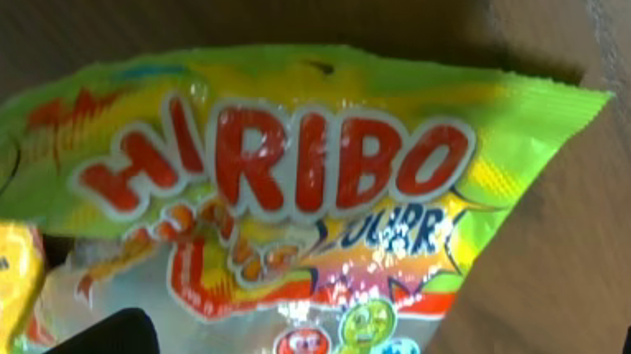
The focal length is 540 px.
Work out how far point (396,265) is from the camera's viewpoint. 14.9 cm
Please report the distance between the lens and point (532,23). 11.8 cm
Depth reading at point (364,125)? 12.4 cm
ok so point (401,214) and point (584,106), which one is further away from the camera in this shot Point (401,214)
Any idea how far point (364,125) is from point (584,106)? 5.1 cm
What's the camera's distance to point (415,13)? 12.6 cm
